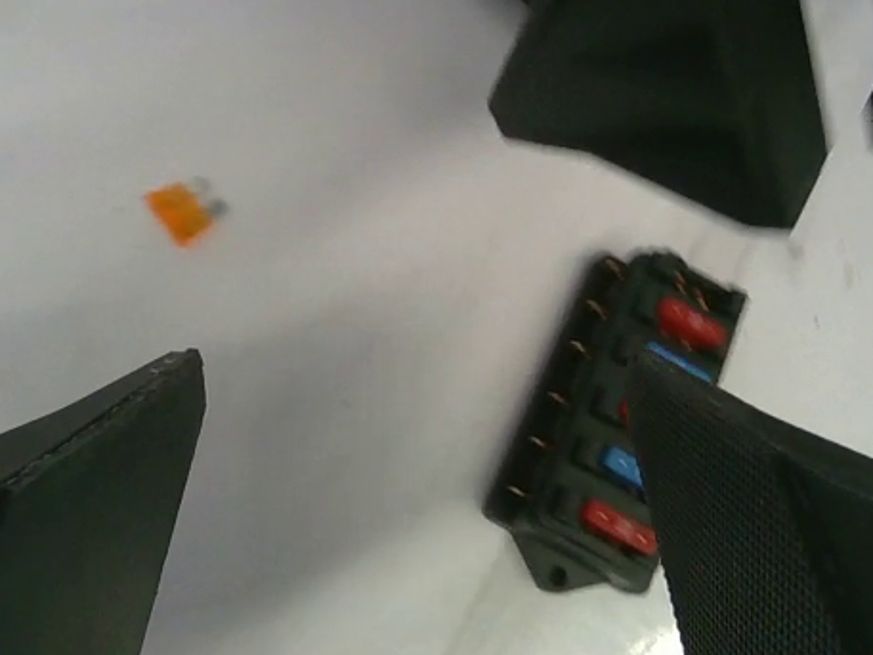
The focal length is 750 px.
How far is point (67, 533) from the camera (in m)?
0.096
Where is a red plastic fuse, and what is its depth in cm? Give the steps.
Position in the image: (682, 323)
Edges: (658, 310), (727, 342)
Span in pixels = sqrt((727 - 658)^2 + (342 - 310)^2) = 76 px
Physical span ≈ 2.2 cm
Distance = focal length * physical span / span in pixels = 750 * 2.2 / 76 = 21.7 cm
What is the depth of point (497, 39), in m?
0.276
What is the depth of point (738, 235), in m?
0.268
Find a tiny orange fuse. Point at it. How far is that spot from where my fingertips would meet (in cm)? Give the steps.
Where the fingertips would meet: pixel (381, 360), depth ≈ 15.0 cm
Tiny orange fuse: pixel (186, 209), depth ≈ 23.1 cm
Forward = object depth - fingertip depth = 23.1 - 15.0 = 8.1 cm
Right of the fingertips ≈ -6.4 cm
Down from the fingertips ≈ -3.7 cm
Total distance = sqrt(forward^2 + right^2 + down^2) = sqrt(8.1^2 + (-6.4)^2 + (-3.7)^2) = 11.0 cm
